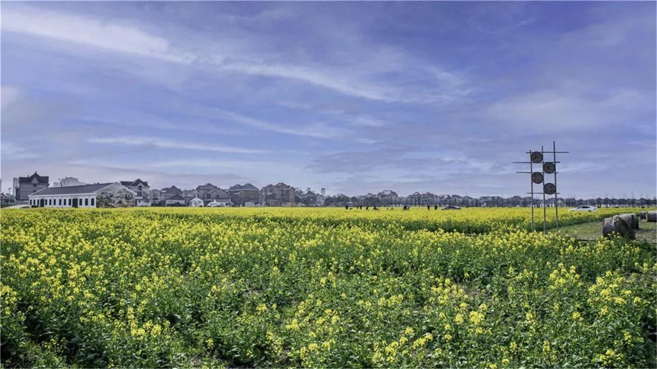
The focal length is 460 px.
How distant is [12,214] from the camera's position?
31969 millimetres

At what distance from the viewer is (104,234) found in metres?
18.1

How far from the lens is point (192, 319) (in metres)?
8.51

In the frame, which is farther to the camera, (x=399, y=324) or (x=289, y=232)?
(x=289, y=232)

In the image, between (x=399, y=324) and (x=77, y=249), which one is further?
(x=77, y=249)

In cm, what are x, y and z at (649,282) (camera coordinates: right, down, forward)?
(704, 214, 1009)

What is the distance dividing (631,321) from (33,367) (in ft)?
30.1

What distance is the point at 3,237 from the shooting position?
16.5m

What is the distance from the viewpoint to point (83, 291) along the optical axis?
9.05 meters

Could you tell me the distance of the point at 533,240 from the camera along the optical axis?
51.5 feet

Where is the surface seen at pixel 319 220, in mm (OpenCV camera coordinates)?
(-567, 2140, 27656)

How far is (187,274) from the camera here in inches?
486

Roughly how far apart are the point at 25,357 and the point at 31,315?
1.15 meters

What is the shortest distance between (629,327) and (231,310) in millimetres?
6611

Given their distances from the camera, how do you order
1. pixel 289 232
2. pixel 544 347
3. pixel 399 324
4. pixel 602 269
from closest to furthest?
pixel 544 347, pixel 399 324, pixel 602 269, pixel 289 232

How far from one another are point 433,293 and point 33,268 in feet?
29.7

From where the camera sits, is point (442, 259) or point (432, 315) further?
point (442, 259)

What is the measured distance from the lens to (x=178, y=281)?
9.77m

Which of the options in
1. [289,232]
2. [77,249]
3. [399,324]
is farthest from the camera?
[289,232]

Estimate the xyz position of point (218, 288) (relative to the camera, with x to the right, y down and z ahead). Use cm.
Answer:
(-222, 210, 925)

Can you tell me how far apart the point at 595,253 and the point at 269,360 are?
34.4ft

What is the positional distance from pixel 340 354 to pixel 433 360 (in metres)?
1.35

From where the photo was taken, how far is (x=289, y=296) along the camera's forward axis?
9.65 metres
